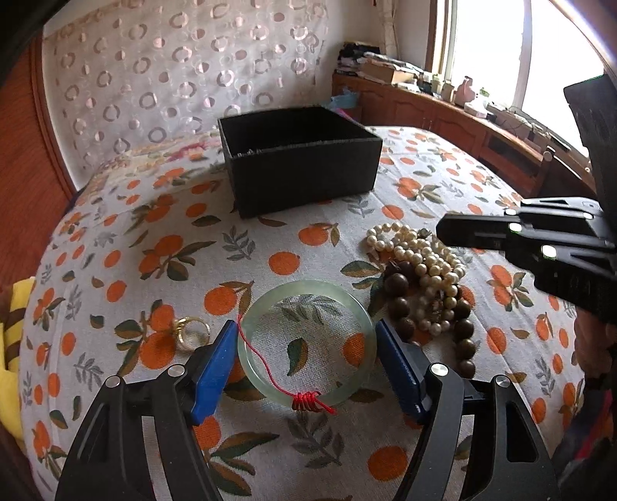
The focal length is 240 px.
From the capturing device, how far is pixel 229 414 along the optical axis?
0.317 ft

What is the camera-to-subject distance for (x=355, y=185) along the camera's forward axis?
8.01 inches

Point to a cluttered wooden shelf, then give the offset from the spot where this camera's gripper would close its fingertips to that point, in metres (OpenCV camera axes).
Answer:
(462,116), offset (0.846, -0.837, 0.779)

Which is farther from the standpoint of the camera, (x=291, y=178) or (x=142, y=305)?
(x=291, y=178)

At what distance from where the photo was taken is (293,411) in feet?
0.329

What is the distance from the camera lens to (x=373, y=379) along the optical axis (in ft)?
0.363

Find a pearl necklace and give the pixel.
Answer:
[420,261]

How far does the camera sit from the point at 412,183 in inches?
9.30

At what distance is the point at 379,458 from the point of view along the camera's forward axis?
8.3 cm

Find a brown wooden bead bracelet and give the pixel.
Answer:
(397, 287)

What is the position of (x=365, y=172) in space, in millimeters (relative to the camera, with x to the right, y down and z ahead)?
(51, -80, 194)

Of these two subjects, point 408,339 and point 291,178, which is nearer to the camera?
point 408,339

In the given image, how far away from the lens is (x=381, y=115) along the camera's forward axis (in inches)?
57.49

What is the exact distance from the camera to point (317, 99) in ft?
5.873

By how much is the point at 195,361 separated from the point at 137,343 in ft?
0.255

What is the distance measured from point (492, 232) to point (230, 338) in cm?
13.8

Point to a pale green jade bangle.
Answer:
(246, 357)

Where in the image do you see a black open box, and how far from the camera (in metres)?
[297, 161], 0.163 metres

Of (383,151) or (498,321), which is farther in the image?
(383,151)

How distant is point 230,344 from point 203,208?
145mm

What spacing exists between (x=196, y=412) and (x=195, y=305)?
0.090 m

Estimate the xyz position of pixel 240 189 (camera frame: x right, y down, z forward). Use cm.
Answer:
(-5.0, -5.4, 16.3)
